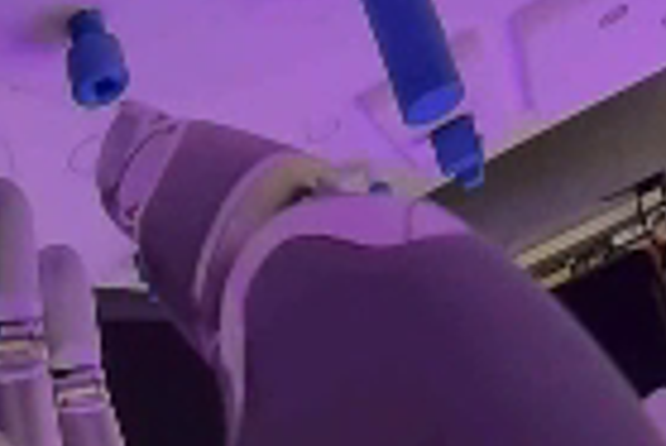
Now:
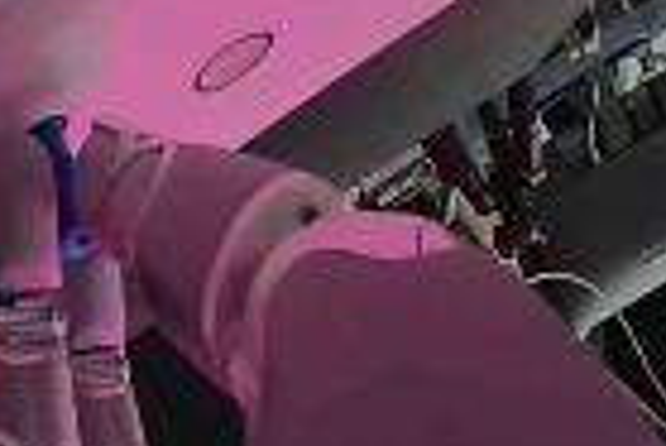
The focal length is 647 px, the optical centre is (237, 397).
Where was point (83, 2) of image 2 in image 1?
out of view
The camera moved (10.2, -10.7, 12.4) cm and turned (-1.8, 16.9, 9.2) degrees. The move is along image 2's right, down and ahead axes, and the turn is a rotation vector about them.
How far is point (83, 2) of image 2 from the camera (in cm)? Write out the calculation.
Match in image 1: out of view, so can't triangulate
Depth by eye ~ 9.3 cm
